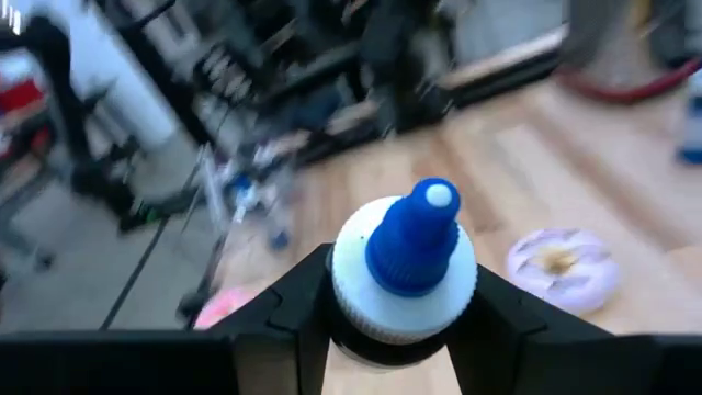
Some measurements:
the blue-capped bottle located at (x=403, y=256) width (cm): 3.2
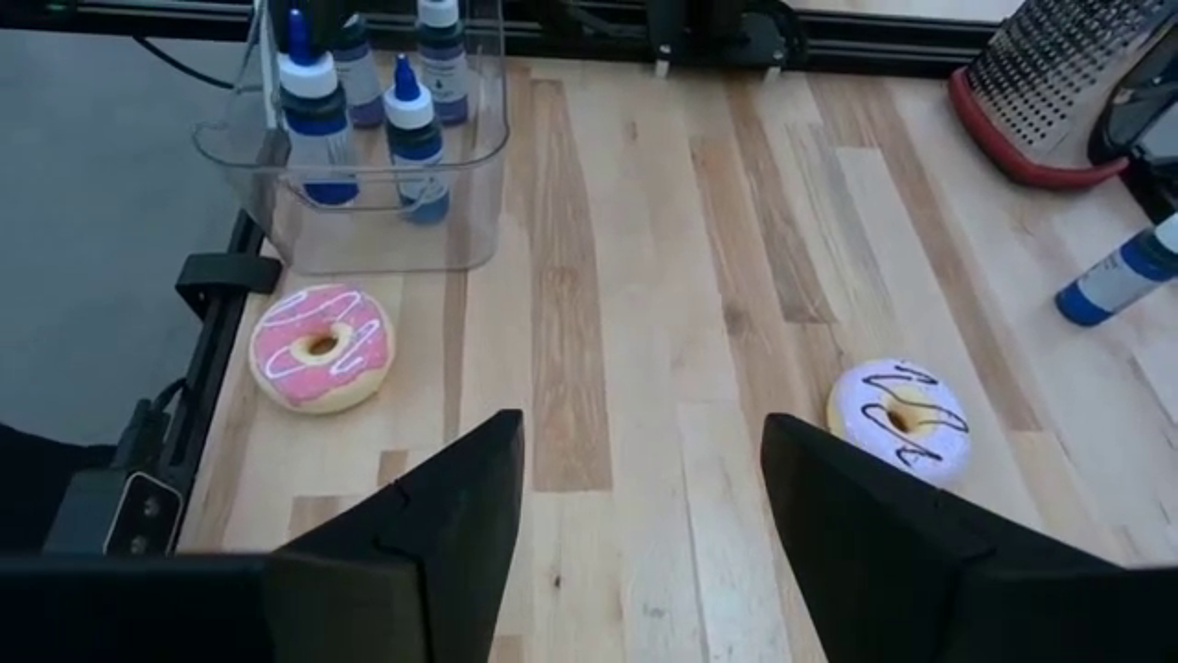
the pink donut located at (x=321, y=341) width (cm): 7.8
